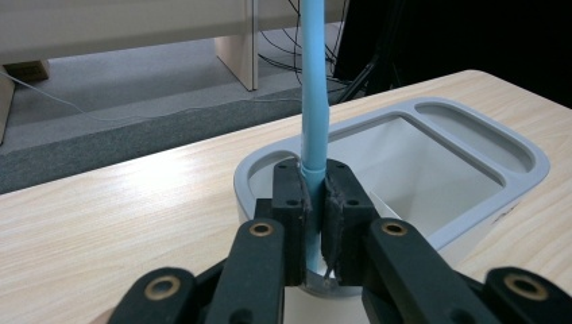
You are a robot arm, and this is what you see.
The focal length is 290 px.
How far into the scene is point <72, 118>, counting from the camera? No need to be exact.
about 143 centimetres
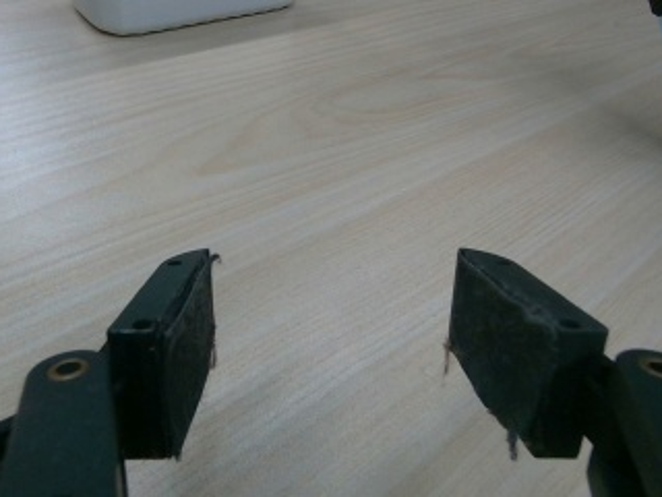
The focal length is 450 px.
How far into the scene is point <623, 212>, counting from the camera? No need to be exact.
about 21 centimetres
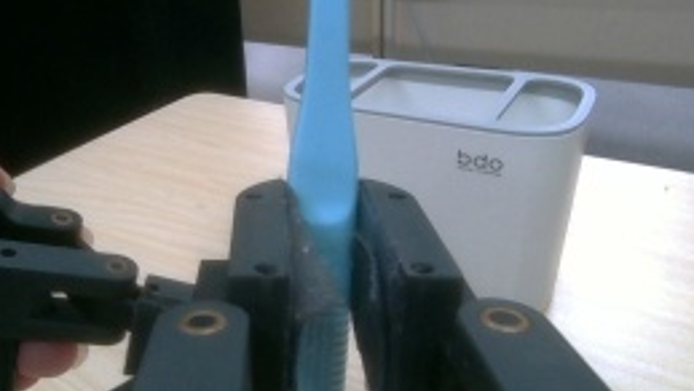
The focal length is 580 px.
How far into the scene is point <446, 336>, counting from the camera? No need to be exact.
about 8 centimetres
